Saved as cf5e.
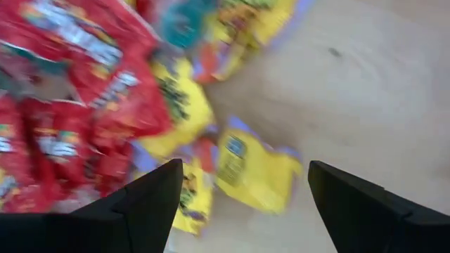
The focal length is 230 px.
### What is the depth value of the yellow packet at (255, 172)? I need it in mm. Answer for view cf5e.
155 mm

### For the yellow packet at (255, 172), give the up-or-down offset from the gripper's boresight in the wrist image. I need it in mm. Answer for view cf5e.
down by 26 mm

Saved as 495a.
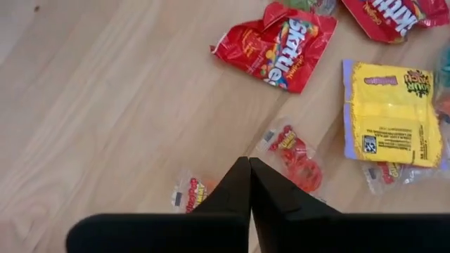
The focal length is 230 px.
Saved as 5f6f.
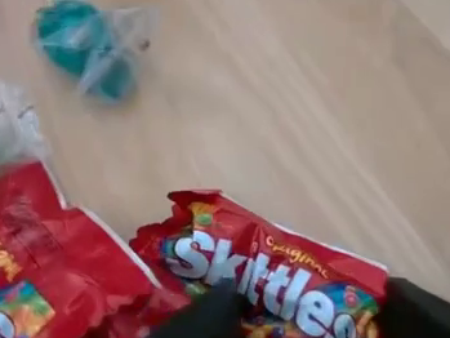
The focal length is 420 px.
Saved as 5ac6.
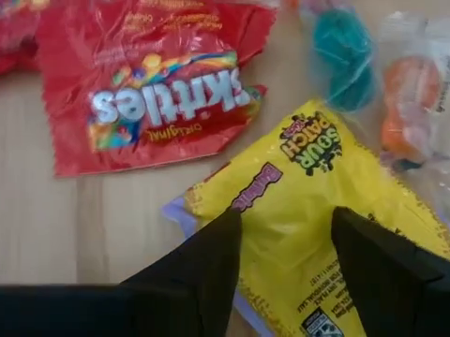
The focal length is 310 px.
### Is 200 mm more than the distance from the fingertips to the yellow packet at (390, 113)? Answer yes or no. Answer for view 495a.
yes

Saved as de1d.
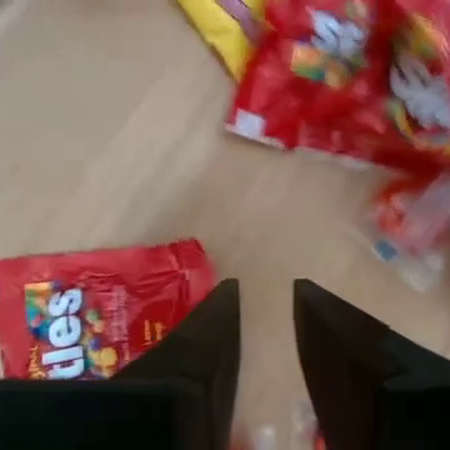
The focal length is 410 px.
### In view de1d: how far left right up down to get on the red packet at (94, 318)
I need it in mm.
left by 53 mm / down by 16 mm

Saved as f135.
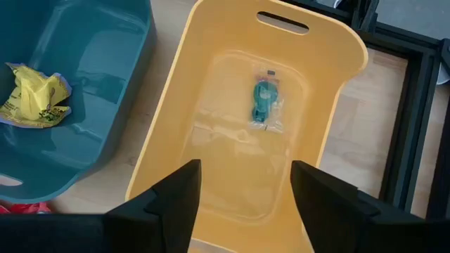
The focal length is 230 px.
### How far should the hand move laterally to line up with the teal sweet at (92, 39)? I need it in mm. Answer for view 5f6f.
left by 61 mm

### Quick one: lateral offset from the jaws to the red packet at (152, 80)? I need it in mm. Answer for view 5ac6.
left by 46 mm

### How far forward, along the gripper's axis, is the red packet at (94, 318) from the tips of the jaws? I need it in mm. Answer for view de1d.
15 mm

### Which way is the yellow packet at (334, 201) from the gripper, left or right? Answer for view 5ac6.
right

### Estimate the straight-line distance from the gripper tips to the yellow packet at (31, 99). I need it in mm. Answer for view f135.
218 mm

